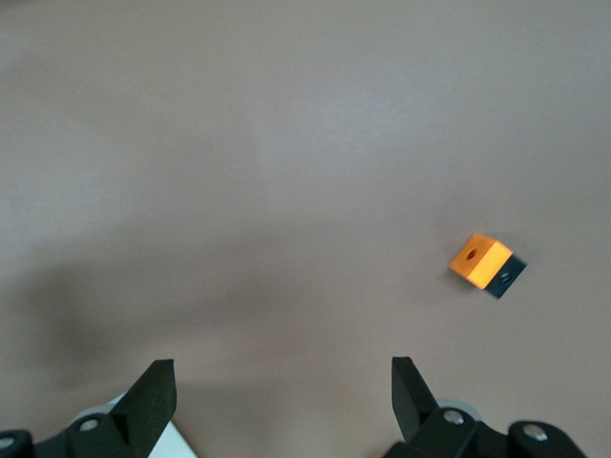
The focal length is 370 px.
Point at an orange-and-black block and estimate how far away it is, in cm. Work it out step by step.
Position in the image: (484, 261)
Opposite edges: (463, 246), (511, 282)
Apparent size = sqrt((511 - 463)^2 + (282 - 246)^2) = 60 px
True size ≈ 9.1 cm
Distance from the camera = focal length * true size / apparent size = 370 * 9.1 / 60 = 56.1 cm
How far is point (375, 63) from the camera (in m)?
0.579
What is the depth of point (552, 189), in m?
0.613
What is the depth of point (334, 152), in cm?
60.2
